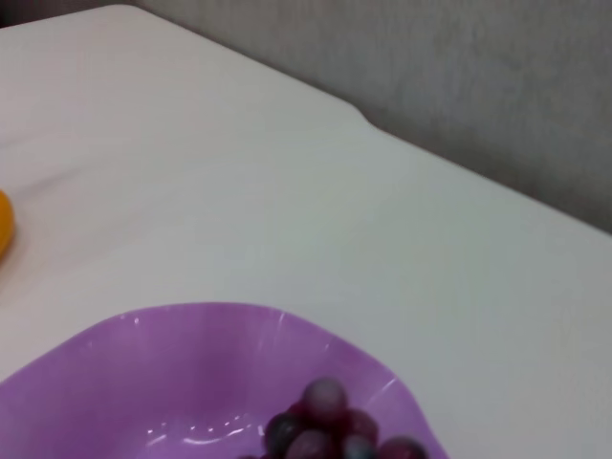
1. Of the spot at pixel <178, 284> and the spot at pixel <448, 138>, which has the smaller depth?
spot at pixel <178, 284>
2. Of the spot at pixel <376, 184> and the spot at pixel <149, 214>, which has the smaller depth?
spot at pixel <149, 214>
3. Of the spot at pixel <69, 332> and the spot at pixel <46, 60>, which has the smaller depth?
spot at pixel <69, 332>
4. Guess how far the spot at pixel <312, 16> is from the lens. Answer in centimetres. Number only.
63.9
